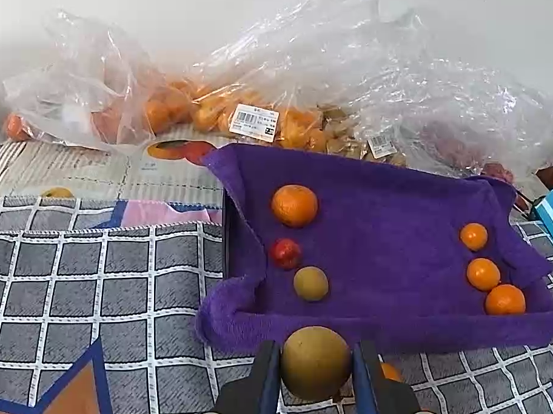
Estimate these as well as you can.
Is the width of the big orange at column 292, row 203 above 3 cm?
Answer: yes
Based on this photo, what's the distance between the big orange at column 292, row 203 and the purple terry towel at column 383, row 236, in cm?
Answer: 10.3 cm
